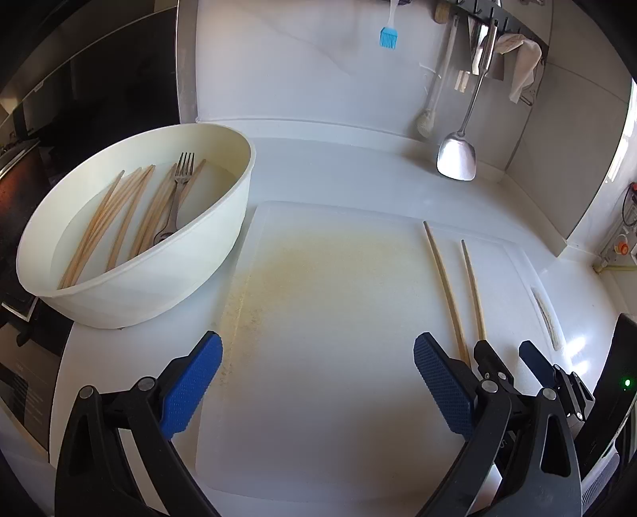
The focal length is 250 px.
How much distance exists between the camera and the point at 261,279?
0.194 meters

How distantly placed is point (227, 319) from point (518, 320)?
0.283 metres

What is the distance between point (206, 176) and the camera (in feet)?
0.869

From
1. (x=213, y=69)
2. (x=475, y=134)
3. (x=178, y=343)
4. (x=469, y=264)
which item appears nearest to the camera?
(x=178, y=343)

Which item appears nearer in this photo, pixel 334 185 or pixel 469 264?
pixel 469 264

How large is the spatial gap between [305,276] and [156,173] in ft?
0.859

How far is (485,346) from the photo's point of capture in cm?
15.1

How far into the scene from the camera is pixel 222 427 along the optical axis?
11.7 cm

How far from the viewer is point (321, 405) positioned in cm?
13.5

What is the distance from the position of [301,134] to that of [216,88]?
19.8 centimetres

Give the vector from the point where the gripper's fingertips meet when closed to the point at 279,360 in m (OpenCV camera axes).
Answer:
(-0.026, 0.028, 0.022)

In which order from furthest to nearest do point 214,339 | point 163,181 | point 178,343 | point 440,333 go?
point 163,181 > point 440,333 > point 178,343 > point 214,339

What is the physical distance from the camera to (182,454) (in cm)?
10.1

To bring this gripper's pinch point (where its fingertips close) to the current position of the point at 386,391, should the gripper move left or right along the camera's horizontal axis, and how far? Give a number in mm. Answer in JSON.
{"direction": "right", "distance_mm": 46}

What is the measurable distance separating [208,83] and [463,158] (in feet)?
1.683

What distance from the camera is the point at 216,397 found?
13.0 centimetres

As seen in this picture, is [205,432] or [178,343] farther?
[178,343]

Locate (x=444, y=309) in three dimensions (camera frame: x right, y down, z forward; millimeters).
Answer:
(111, 38, 194)

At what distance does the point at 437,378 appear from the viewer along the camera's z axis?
8.2 centimetres

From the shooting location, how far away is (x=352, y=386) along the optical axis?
0.146 m

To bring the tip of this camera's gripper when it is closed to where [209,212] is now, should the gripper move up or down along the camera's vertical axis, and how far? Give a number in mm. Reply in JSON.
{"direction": "up", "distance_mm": 68}

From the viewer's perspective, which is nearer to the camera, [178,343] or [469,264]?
[178,343]

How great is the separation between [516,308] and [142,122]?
2.082 ft

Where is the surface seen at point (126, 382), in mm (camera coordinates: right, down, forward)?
(-141, 85, 122)

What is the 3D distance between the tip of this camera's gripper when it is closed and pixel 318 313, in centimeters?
5.0

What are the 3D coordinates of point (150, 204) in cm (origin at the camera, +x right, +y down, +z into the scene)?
(-19.0, -7.0, 22.2)

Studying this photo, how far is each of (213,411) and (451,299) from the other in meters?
0.209
